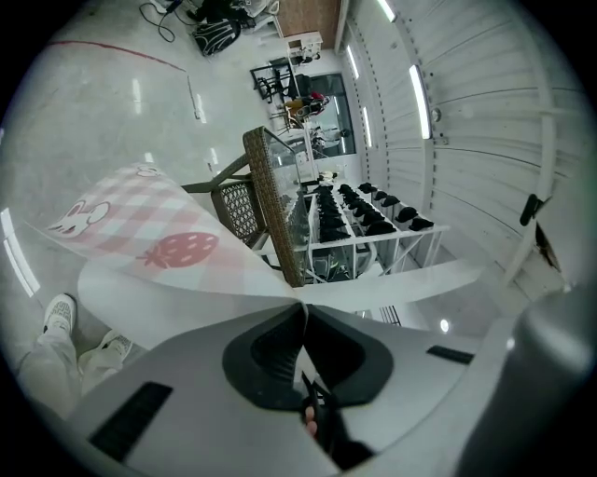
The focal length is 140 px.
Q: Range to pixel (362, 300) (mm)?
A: 1203 mm
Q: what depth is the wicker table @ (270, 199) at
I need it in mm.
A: 409 mm
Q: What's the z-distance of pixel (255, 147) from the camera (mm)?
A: 343 mm
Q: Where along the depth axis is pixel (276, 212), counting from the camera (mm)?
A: 427 mm
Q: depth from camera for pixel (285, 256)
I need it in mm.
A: 495 mm
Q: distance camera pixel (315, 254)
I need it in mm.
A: 1284 mm
